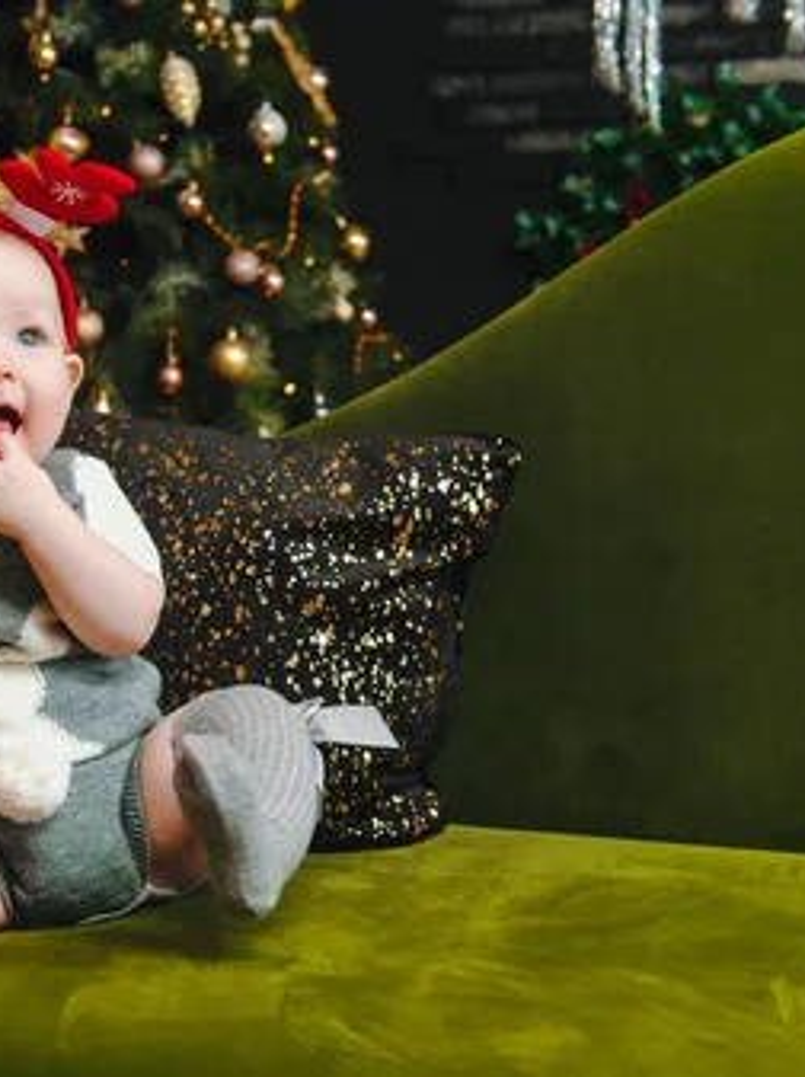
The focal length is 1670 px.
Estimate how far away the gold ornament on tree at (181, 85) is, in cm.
311.1
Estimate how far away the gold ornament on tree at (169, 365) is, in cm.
313.3
